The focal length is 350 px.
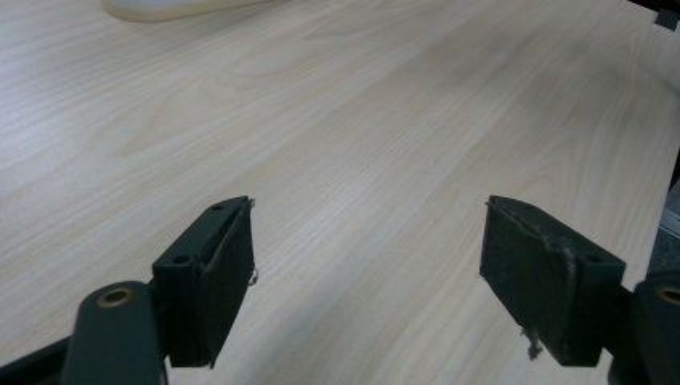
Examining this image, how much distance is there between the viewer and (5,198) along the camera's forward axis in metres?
0.157

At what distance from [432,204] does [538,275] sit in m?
0.114

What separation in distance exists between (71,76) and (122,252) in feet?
0.440

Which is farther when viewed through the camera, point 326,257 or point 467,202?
point 467,202

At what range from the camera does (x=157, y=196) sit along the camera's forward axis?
168 millimetres

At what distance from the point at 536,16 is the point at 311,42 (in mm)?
241

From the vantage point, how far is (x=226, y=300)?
80 millimetres

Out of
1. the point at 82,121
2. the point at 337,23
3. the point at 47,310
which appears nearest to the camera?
the point at 47,310

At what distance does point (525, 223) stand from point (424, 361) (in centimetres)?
8.5

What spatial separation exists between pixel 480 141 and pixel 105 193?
0.702ft

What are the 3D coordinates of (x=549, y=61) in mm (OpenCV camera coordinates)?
(180, -113, 298)

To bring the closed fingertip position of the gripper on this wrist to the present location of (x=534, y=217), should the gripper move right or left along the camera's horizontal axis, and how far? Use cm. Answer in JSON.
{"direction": "right", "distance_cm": 3.7}

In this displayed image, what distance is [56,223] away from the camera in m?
0.153

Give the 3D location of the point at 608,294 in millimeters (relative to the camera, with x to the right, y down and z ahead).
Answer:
(50, 19, 65)

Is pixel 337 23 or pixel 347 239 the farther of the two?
pixel 337 23

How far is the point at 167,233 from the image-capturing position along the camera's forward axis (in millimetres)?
158

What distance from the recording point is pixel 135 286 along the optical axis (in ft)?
0.217

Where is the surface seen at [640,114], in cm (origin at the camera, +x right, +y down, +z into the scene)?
(23.3, -6.1, 26.8)

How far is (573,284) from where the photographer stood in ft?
0.216

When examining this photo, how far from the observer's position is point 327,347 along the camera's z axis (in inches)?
5.43

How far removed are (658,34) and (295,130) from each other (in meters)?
0.405

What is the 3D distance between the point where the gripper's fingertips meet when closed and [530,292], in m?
0.051

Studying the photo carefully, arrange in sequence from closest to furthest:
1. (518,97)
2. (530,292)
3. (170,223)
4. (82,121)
(530,292) < (170,223) < (82,121) < (518,97)

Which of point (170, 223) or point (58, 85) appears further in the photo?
point (58, 85)

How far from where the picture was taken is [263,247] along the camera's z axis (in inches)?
6.28

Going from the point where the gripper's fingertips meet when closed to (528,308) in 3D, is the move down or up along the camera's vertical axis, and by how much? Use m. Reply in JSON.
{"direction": "down", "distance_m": 0.019}

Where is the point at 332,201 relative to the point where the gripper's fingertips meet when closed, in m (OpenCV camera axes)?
(-0.013, -0.003, 0.067)
